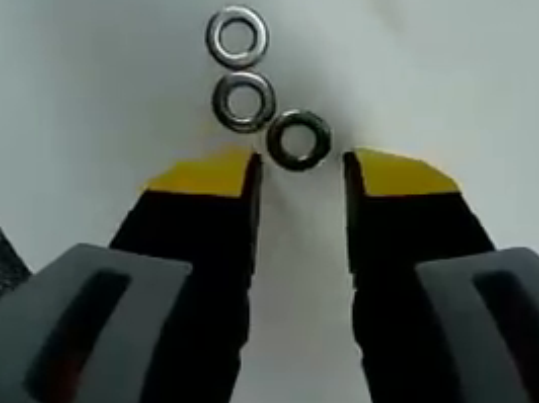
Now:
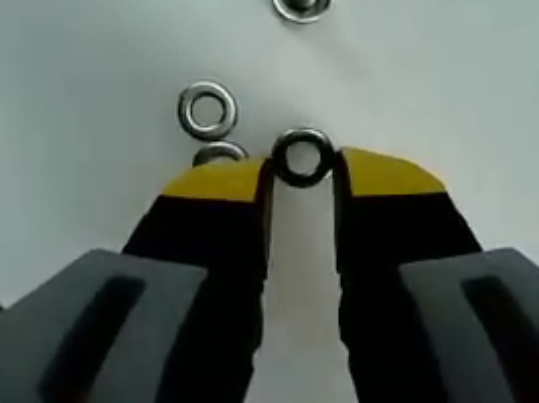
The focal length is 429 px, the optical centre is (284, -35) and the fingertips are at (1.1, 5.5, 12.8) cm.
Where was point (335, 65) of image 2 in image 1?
[376, 10]
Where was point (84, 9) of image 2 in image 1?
out of view
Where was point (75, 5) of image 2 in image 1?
out of view
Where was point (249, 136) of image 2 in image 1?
[276, 69]
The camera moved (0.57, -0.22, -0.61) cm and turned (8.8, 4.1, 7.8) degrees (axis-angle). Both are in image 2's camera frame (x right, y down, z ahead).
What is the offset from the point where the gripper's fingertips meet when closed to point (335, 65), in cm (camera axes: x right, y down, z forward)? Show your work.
Match in image 1: (376, 10)
Lens distortion: small
Corrected for the turn = (376, 10) rotated by (-8.8, -4.1, -7.8) degrees = (356, 66)
Shift in x = 356 - 335 = 21 px
Pixels from centre = 356 - 284 = 72 px
Depth = (focal length * move right - pixels from centre * move ahead) / shift = (429 * 0.57 - 72 * (-0.61)) / 21 = (244.53 - (-43.92)) / 21 = 288.45 / 21 = 13.7 cm
Right of the camera = (x - centre x) * depth / focal length = (335 - 284) * 13.7 / 429 = 1.6 cm
Down from the camera = (y - centre y) * depth / focal length = (65 - (-35)) * 13.7 / 429 = 3.2 cm
Offset = (right, down, depth) - fingertips = (1.6, 3.2, 13.7) - (1.1, 5.5, 12.8) = (0.5, -2.3, 0.9) cm
Would the fingertips close on that exact spot? no
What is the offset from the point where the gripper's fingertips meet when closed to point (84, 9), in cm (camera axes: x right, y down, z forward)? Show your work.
Match in image 1: out of view, so can't triangulate
Depth by eye: about 14.4 cm
Right of the camera: about -7.3 cm
Down from the camera: about 1.6 cm
Offset = (right, down, depth) - fingertips = (-7.3, 1.6, 14.4) - (1.1, 5.5, 12.8) = (-8.4, -3.9, 1.6) cm
Would the fingertips close on that exact spot? no
